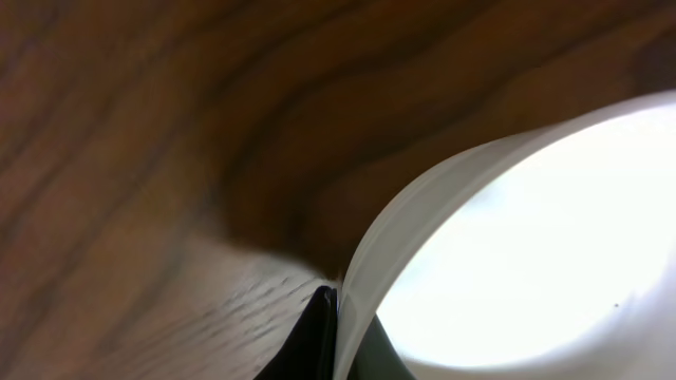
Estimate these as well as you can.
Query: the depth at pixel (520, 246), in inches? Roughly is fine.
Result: Looks like 4 in.
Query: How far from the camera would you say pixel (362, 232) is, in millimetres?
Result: I'd estimate 102 mm.
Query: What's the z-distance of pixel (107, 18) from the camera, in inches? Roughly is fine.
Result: Estimated at 3 in.
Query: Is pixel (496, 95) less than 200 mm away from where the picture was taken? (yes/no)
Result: Yes.
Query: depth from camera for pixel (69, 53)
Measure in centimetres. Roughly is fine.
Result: Depth: 9 cm.
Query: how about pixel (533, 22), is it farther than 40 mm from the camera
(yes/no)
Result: Yes.
